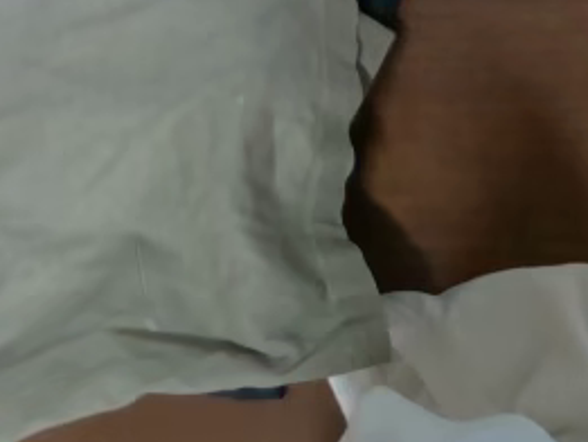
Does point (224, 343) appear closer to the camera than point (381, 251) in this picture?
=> Yes
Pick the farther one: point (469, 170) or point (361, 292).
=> point (469, 170)
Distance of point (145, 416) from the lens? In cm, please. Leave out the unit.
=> 39.4
